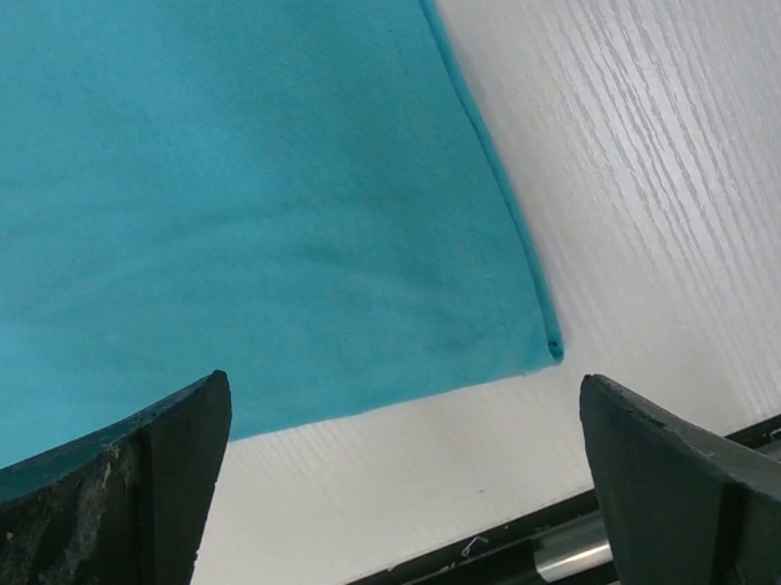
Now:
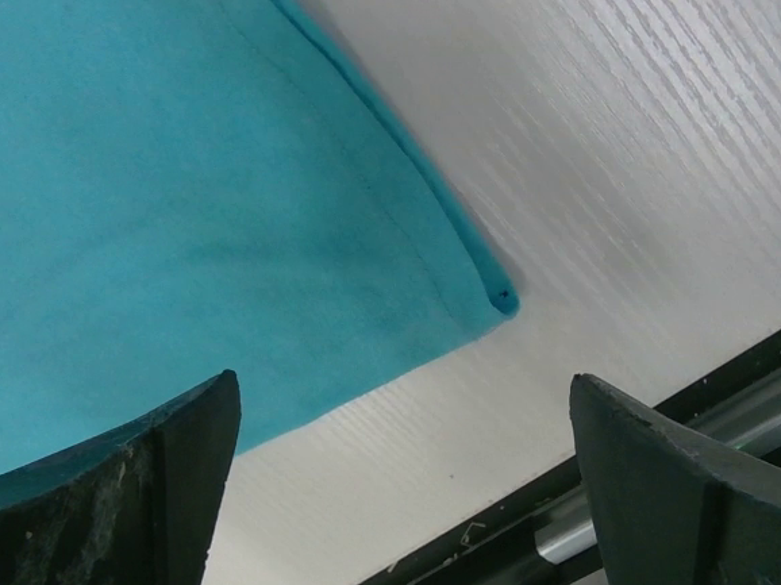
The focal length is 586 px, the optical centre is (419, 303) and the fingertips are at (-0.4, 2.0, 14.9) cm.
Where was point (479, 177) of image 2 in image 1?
[561, 248]
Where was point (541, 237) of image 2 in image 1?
[596, 305]
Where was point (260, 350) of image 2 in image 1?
[331, 343]
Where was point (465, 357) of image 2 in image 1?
[511, 388]
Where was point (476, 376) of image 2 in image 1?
[518, 406]
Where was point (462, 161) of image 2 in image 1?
[552, 233]
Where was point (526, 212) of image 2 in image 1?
[590, 284]
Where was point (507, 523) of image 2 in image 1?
[506, 542]
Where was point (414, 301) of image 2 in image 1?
[481, 333]
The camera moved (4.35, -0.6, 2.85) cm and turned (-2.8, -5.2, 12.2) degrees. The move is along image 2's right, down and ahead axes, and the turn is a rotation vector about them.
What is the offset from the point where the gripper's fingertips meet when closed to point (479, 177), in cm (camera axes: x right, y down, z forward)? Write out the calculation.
Match in image 1: (561, 248)
Lens distortion: small
With the camera's turn undone = (561, 248) rotated by (2.8, 5.2, -12.2) degrees = (601, 182)
Parallax in x = 601 - 479 = 122 px
Pixels from centre = 601 - 419 = 182 px
Depth = (focal length × move right - pixels from centre × move ahead) / parallax = (586 × 4.35 - 182 × 2.85) / 122 = (2549.1 - 518.7) / 122 = 2030.4 / 122 = 16.6 cm
Right of the camera = (x - centre x) × depth / focal length = (479 - 419) × 16.6 / 586 = 1.7 cm
Down from the camera = (y - centre y) × depth / focal length = (177 - 303) × 16.6 / 586 = -3.6 cm
From the fingertips = (right, down, depth) - fingertips = (1.7, -3.6, 16.6) - (-0.4, 2.0, 14.9) = (2.1, -5.6, 1.7) cm
Would closing now pinch that exact spot? no
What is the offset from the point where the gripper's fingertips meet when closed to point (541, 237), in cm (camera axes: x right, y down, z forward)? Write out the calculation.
Match in image 1: (596, 305)
Lens distortion: small
With the camera's turn undone = (596, 305) rotated by (2.8, 5.2, -12.2) degrees = (649, 232)
Parallax in x = 649 - 541 = 108 px
Pixels from centre = 649 - 419 = 230 px
Depth = (focal length × move right - pixels from centre × move ahead) / parallax = (586 × 4.35 - 230 × 2.85) / 108 = (2549.1 - 655.5) / 108 = 1893.6 / 108 = 17.5 cm
Right of the camera = (x - centre x) × depth / focal length = (541 - 419) × 17.5 / 586 = 3.6 cm
Down from the camera = (y - centre y) × depth / focal length = (237 - 303) × 17.5 / 586 = -2.0 cm
From the fingertips = (right, down, depth) - fingertips = (3.6, -2.0, 17.5) - (-0.4, 2.0, 14.9) = (4.0, -4.0, 2.6) cm
Would closing now pinch that exact spot? no
